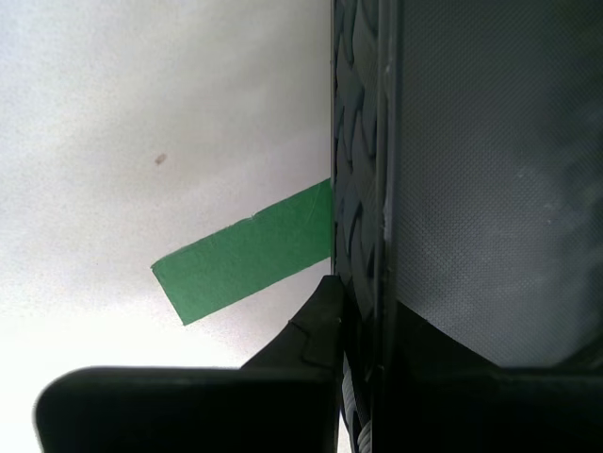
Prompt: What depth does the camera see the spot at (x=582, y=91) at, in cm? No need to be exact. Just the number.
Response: 13

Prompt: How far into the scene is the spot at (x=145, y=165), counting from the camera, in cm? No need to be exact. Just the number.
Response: 12

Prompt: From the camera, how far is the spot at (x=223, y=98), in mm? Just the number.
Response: 123

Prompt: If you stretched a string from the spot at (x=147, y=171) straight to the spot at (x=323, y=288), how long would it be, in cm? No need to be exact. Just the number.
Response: 8

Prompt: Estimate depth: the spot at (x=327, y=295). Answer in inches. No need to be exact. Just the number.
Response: 3

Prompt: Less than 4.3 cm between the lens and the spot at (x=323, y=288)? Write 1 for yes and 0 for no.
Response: 0

